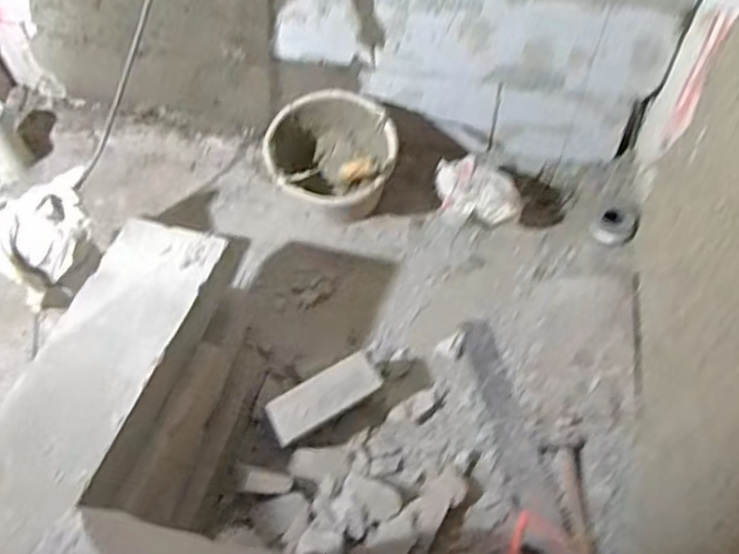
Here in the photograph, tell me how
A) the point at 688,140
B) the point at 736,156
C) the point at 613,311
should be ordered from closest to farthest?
the point at 736,156 < the point at 688,140 < the point at 613,311

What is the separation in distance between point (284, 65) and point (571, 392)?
92.9 cm

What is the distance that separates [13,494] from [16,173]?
1.01m

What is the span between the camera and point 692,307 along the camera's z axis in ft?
3.33

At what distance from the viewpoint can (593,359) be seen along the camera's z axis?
4.184 feet

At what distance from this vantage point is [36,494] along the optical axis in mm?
901

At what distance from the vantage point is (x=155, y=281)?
106.9 centimetres

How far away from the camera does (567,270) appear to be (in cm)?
142.3

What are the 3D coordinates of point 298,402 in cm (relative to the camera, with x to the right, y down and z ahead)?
(-12.3, 21.7, 114.7)

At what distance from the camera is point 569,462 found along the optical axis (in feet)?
3.93

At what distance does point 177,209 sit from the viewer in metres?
1.59

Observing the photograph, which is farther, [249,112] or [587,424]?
[249,112]

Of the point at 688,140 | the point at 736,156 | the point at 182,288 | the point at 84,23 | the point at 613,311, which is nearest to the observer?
the point at 736,156

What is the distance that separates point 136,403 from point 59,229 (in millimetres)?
428

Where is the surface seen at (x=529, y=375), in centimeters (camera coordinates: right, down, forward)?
(30.9, 19.1, 129.8)

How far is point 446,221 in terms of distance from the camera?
57.93 inches

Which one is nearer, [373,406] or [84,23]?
[373,406]

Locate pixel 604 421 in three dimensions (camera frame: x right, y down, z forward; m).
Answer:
(0.418, 0.257, 1.199)

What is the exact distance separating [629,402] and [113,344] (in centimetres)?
87.8

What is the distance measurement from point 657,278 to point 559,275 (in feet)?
0.76

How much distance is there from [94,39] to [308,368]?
921 millimetres

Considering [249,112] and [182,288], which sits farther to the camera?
[249,112]

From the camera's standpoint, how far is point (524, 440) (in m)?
1.23
